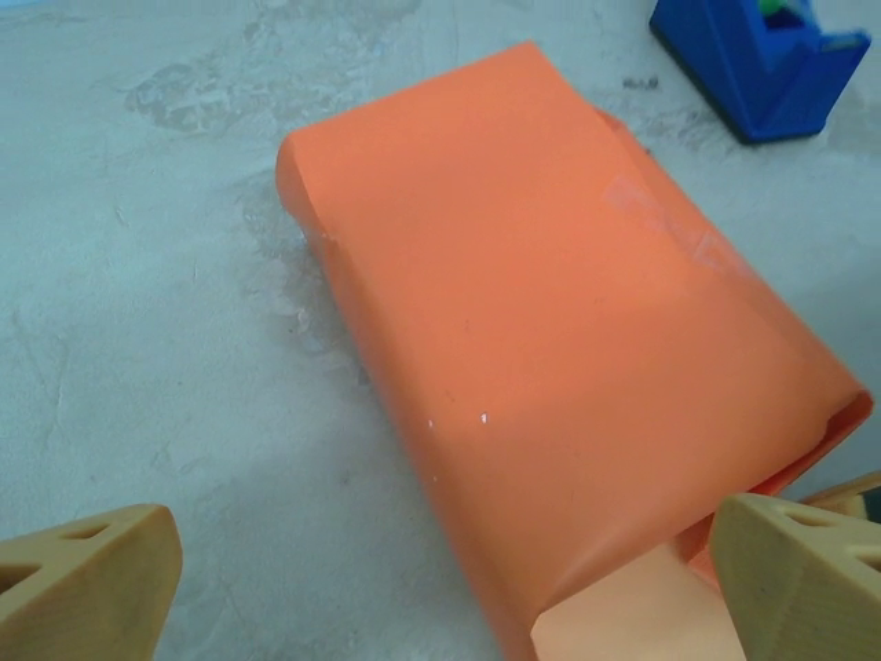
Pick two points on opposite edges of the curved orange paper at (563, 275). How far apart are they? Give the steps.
Physical size ≈ 23.5 cm
Edge pixels: (460, 69), (700, 550)
Size in the image = √((700 - 460)² + (550 - 69)²) = 538 px
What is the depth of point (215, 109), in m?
0.35
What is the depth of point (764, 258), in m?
0.31
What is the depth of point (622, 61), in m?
0.41
